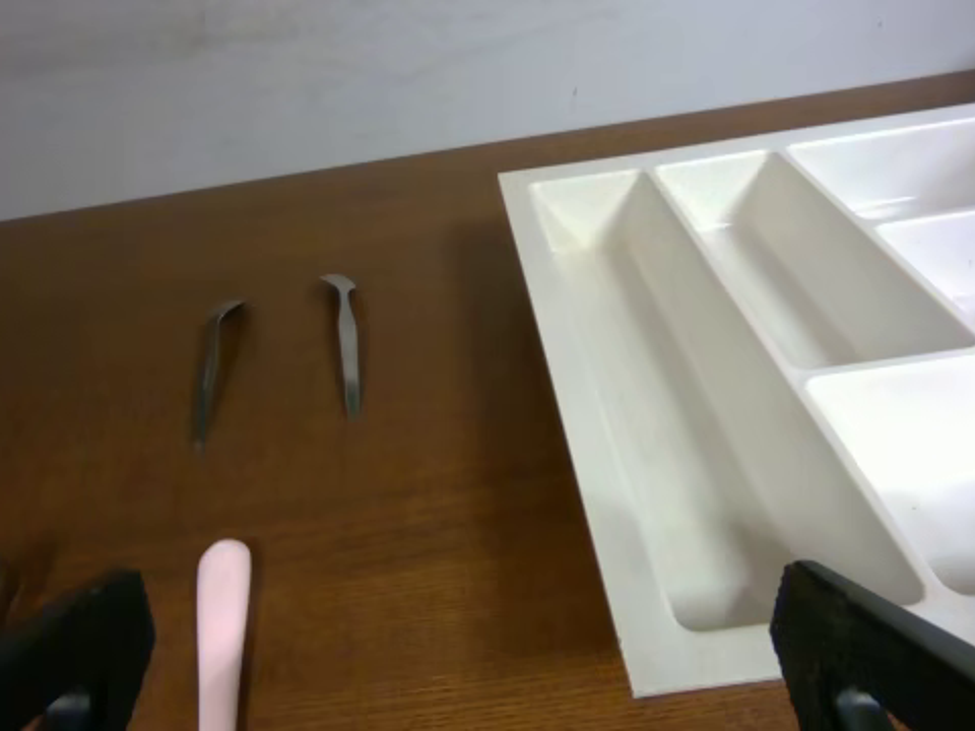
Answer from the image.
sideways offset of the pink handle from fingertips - 101 mm left.
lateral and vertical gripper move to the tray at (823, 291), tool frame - 194 mm right / 48 mm down.
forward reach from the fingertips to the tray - 268 mm.
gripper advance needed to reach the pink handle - 138 mm.
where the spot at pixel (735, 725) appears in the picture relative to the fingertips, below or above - Below.
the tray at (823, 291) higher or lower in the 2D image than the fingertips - Higher.
